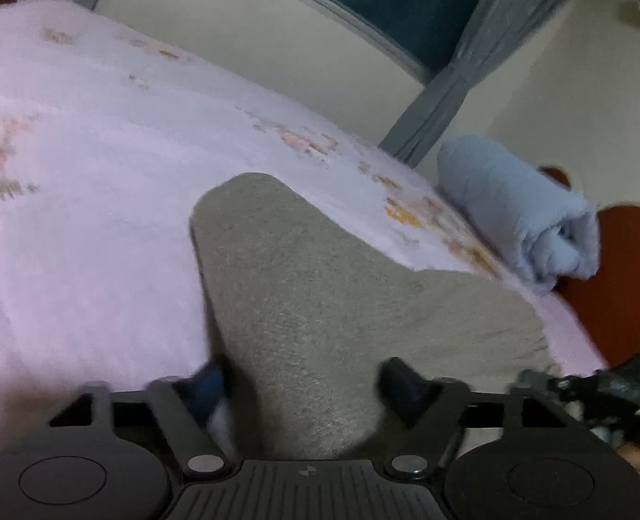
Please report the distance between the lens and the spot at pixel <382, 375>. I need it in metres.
0.130 m
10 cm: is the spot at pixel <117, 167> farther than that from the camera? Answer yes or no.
yes
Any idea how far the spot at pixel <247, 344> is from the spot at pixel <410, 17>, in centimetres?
175.4 cm
